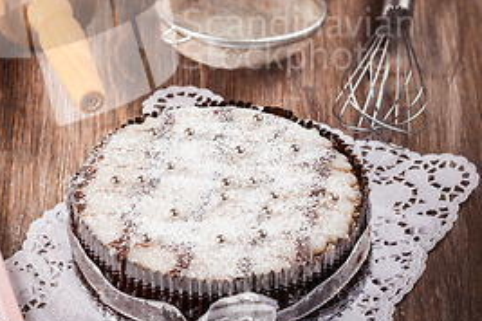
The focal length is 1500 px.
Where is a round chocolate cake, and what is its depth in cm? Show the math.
Position in the image: (217, 206)
Endpoints: (69, 210), (365, 199)
Apparent size = sqrt((365 - 69)**2 + (210 - 199)**2) = 296 px
Actual size ~ 15.2 cm
Depth = focal length * actual size / apparent size = 1500 * 15.2 / 296 = 77.0 cm
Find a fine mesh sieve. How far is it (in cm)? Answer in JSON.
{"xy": [246, 11], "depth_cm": 96.7}
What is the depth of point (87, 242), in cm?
76.5
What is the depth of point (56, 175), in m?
0.85
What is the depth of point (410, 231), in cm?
81.2
